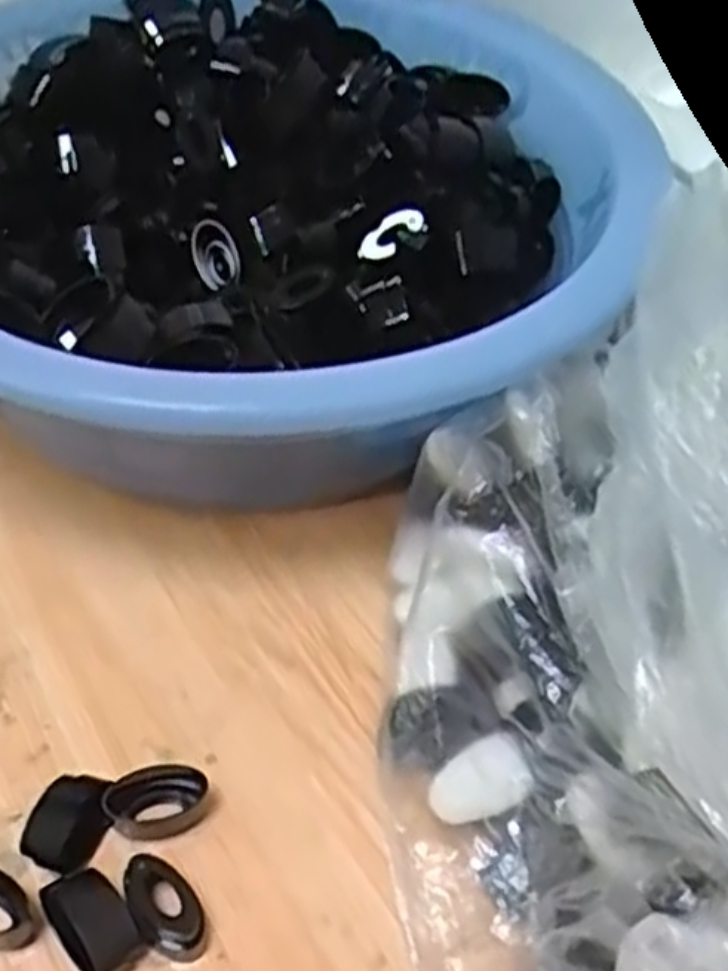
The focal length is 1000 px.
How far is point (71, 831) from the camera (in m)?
0.325
